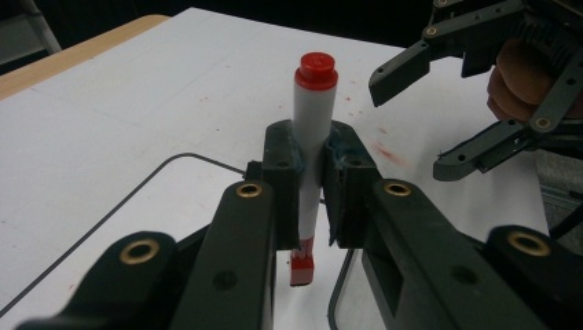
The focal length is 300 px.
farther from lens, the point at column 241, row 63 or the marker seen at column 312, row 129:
point at column 241, row 63
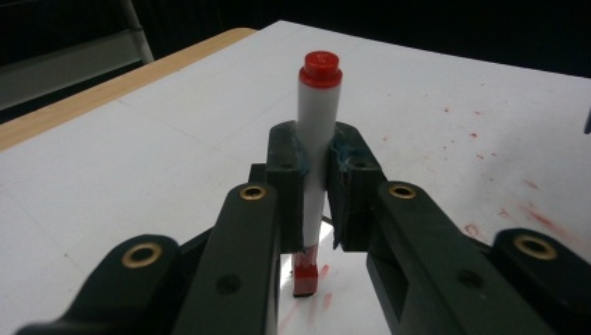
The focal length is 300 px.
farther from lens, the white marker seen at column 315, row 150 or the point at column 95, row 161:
point at column 95, row 161
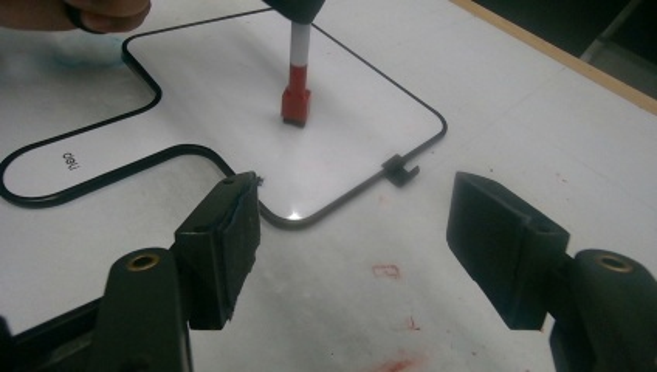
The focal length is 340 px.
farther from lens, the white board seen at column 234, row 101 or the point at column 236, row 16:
point at column 236, row 16
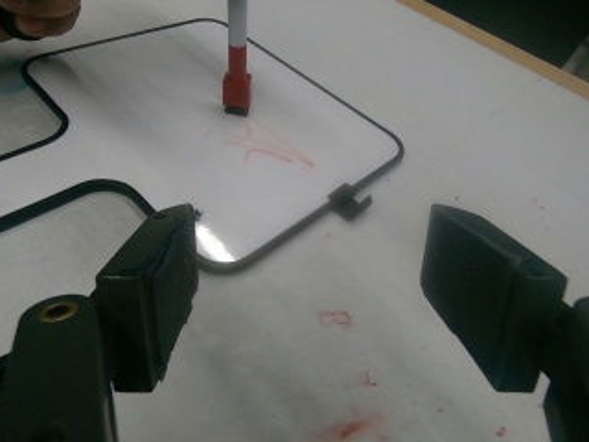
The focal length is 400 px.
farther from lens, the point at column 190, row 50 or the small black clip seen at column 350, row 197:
point at column 190, row 50
